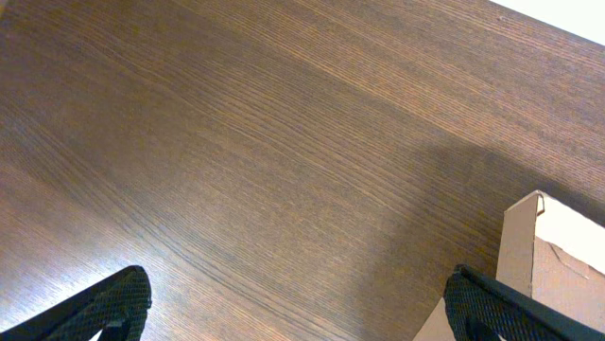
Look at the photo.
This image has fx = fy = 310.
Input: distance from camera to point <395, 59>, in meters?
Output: Estimated at 0.346 m.
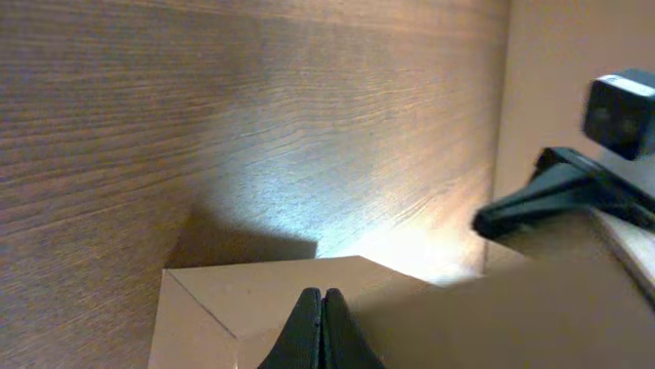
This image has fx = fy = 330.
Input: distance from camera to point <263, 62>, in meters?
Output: Estimated at 0.251 m.
